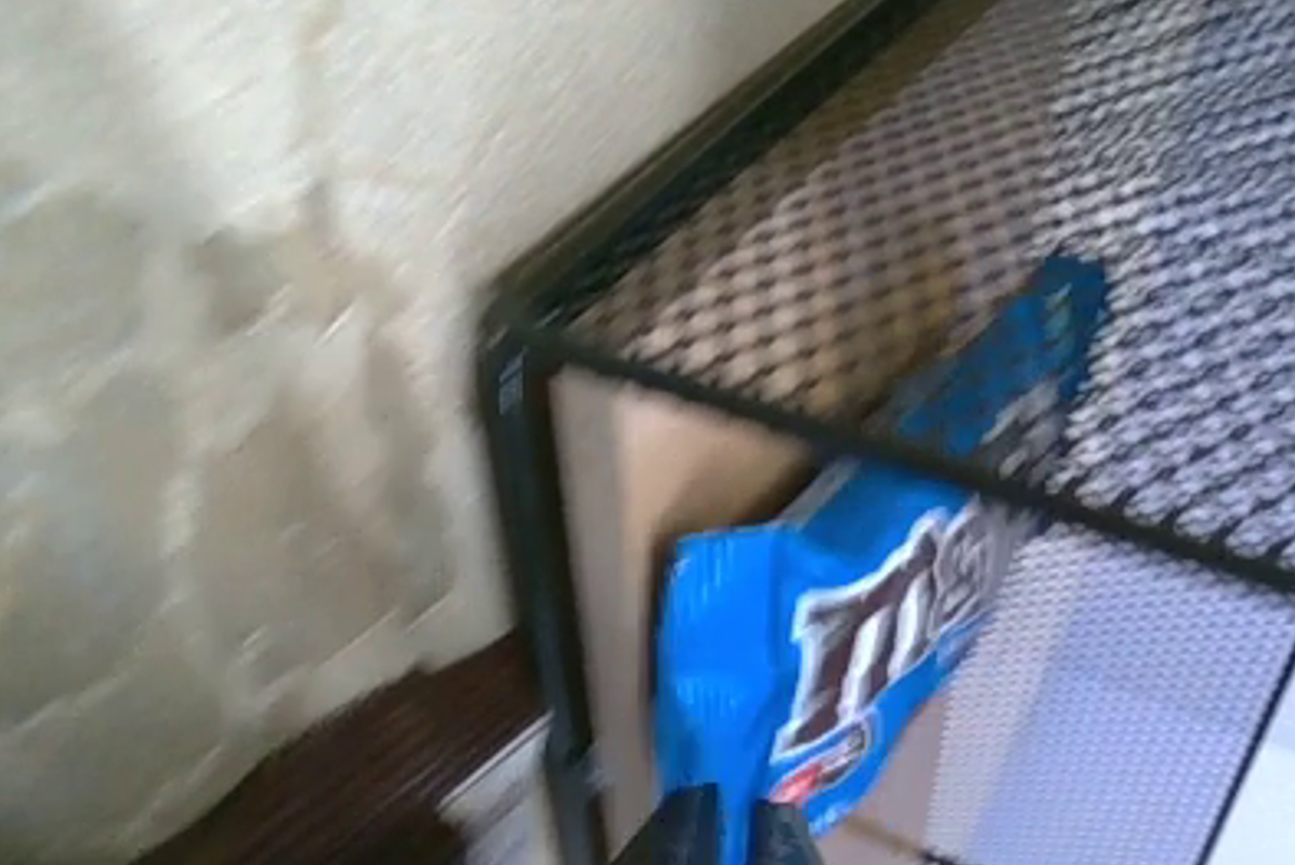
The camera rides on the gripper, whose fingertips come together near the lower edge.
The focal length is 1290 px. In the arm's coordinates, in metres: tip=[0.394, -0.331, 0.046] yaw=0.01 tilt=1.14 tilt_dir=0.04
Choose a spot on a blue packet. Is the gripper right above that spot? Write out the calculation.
Blue packet: pixel (816, 626)
Spot straight below the gripper: (524, 752)
Error right in the image ≈ 0.025 m
Error up in the image ≈ 0.011 m
Image right, in the arm's axes = (cos(yaw), sin(yaw)) = (cos(0.01), sin(0.01)) = (1.000, 0.010)
Image up, in the arm's axes = (-sin(yaw), cos(yaw)) = (-0.010, 1.000)
Move = error right × image right + error up × image up = 0.025 × (1.000, 0.010) + 0.011 × (-0.010, 1.000) = (0.025, 0.011) m
Target = tip + move = (0.394, -0.331) + (0.025, 0.011) = (0.419, -0.320) m
Distance to move = √(0.025² + 0.011²) = 0.027 m
Lined up (within 0.02 m)? 0.027 ≥ 0.02, so no
